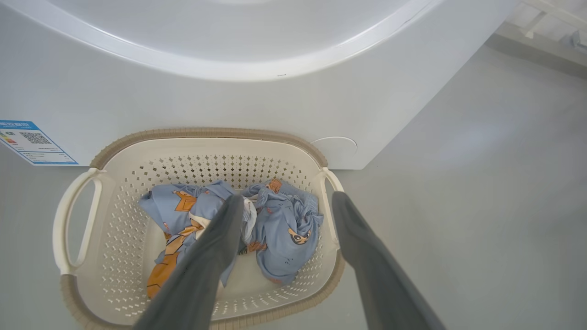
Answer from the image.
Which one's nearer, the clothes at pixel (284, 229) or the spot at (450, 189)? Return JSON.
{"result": "clothes at pixel (284, 229)"}
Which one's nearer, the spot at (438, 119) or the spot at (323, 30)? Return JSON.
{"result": "spot at (323, 30)"}
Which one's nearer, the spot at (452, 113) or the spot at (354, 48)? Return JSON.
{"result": "spot at (354, 48)"}
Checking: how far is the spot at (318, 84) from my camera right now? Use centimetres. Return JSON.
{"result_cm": 26.2}
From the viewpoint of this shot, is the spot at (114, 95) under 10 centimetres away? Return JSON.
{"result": false}
